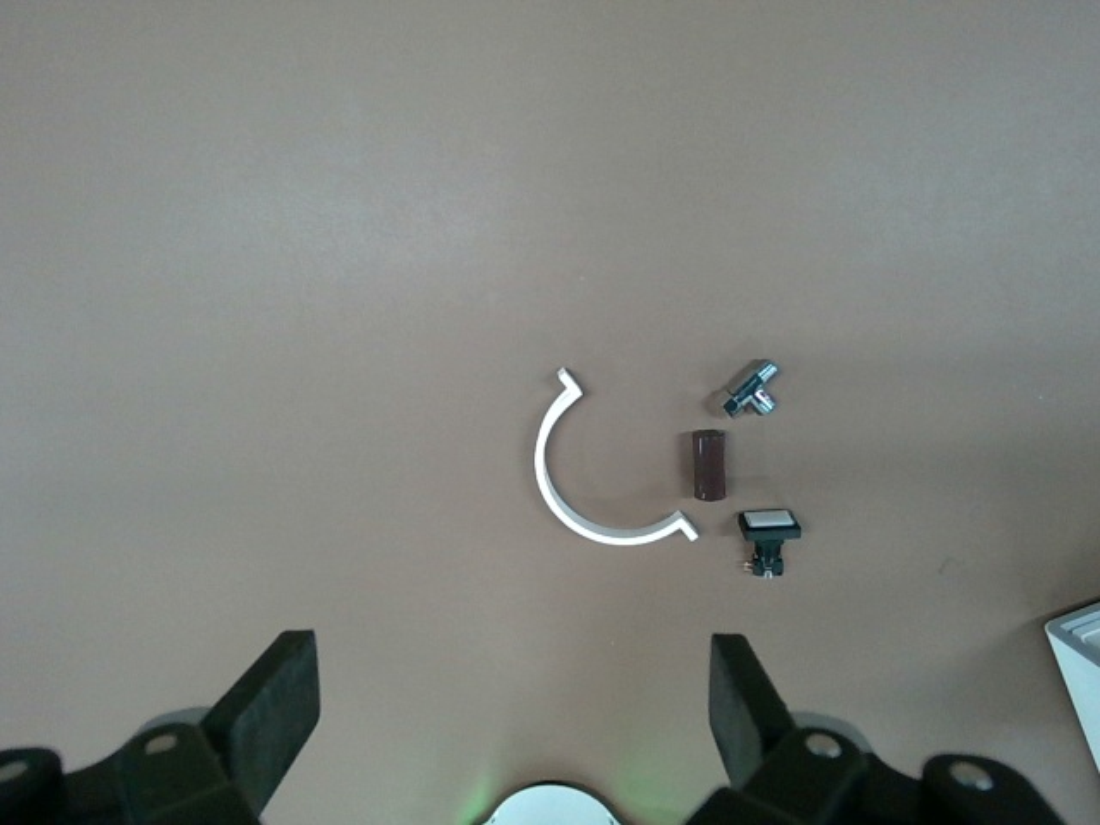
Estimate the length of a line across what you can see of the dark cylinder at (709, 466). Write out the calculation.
True span: about 6.5 cm
Edge pixels: (708, 430), (710, 500)
Span in pixels = sqrt((710 - 708)^2 + (500 - 430)^2) = 70 px
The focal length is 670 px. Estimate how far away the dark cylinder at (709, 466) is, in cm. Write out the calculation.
Distance = focal length * true span / span in pixels = 670 * 6.5 / 70 = 62.2 cm
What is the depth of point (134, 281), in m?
0.62
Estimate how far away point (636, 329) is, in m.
0.60
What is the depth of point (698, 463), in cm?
60.5
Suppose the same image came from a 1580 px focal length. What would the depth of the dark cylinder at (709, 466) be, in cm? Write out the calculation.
Distance = focal length * true span / span in pixels = 1580 * 6.5 / 70 = 146.7 cm
